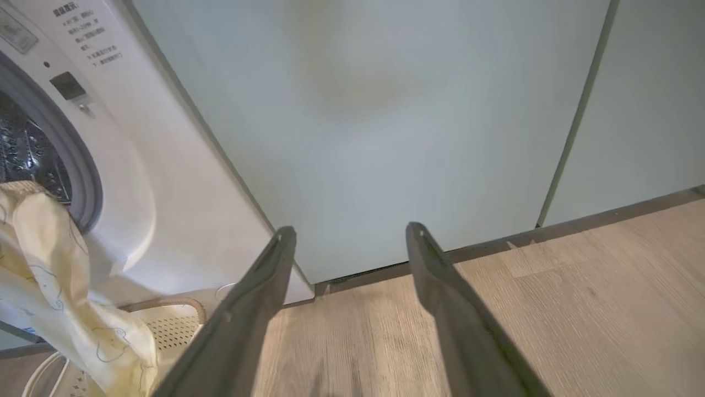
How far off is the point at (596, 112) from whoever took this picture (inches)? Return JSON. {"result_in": 12.5}
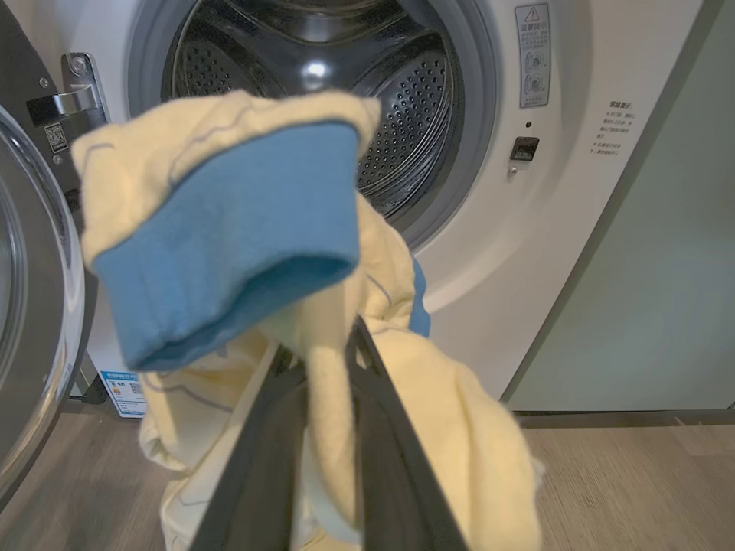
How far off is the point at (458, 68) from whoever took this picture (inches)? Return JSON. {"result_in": 12.5}
